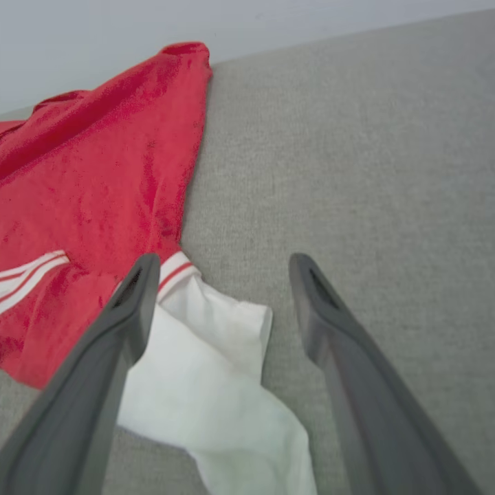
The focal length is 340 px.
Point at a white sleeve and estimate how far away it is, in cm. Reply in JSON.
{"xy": [198, 404], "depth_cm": 14.0}
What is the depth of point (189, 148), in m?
0.262
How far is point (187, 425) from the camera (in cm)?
13.8
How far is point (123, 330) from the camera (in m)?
0.082
